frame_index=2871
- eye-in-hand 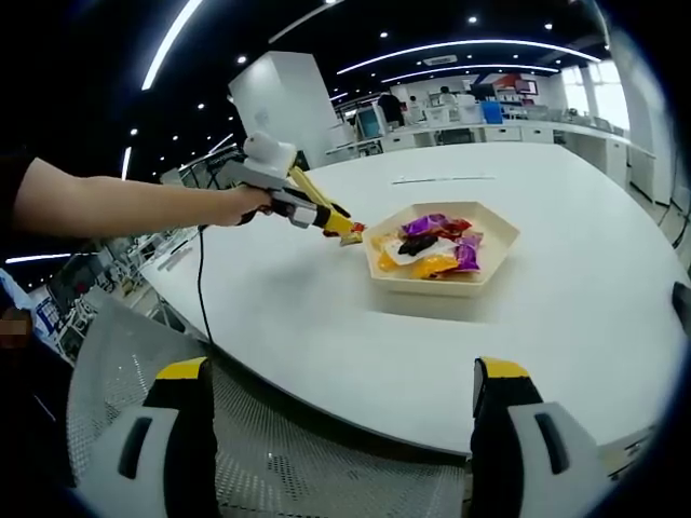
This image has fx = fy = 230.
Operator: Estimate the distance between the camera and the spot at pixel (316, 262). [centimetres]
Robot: 37.2 cm
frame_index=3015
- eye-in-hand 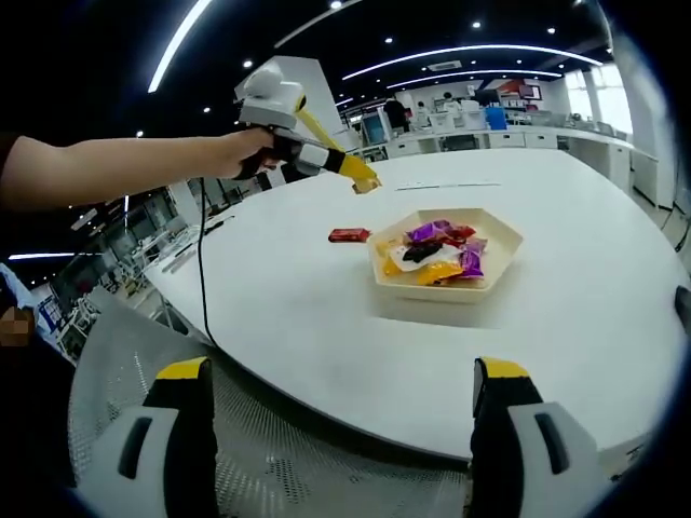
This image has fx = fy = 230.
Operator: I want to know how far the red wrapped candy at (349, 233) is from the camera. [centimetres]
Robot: 42.1 cm
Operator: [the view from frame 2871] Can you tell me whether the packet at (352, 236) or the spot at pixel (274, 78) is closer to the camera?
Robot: the packet at (352, 236)
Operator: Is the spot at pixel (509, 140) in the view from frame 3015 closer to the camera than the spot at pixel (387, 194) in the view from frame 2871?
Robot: no
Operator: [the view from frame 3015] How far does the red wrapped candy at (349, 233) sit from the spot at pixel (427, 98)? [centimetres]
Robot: 656.3 cm
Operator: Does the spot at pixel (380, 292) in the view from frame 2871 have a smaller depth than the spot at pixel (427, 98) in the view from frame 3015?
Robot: yes
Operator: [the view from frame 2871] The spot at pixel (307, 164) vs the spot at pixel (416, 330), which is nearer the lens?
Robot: the spot at pixel (416, 330)
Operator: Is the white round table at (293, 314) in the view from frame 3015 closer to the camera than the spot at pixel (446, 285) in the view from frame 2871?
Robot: no
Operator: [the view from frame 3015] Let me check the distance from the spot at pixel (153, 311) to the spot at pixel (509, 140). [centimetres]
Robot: 321.6 cm
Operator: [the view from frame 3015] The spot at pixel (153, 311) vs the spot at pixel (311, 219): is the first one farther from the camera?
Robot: yes
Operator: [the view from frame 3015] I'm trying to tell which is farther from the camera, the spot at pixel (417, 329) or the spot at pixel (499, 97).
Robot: the spot at pixel (499, 97)
